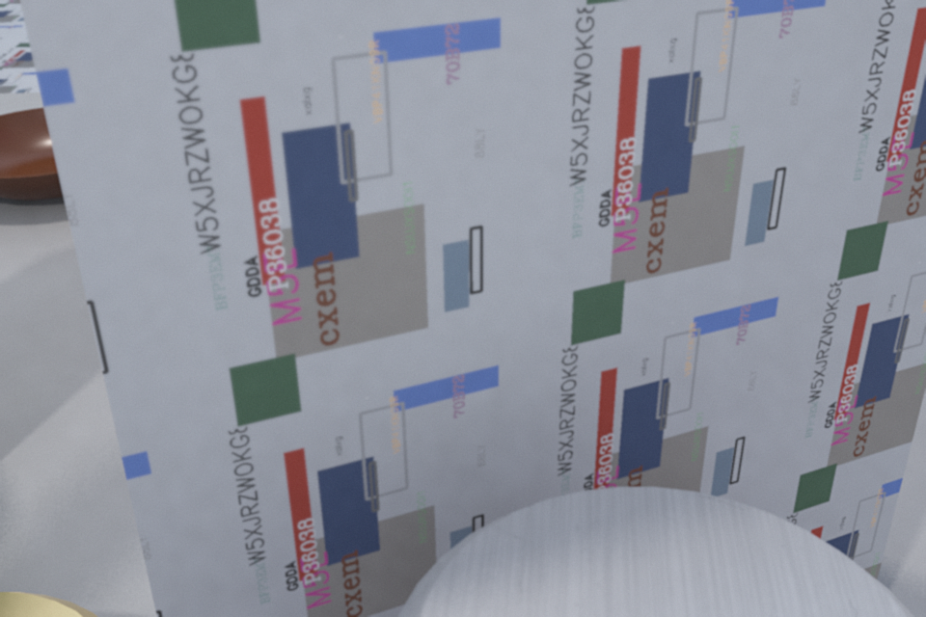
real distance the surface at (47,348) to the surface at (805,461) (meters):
0.306
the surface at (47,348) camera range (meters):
0.409
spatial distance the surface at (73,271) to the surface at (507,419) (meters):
0.343
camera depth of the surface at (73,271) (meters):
0.469
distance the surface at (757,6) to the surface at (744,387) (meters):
0.077
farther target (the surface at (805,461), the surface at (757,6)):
surface at (805,461)
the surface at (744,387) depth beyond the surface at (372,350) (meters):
0.040
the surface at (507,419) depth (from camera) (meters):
0.184
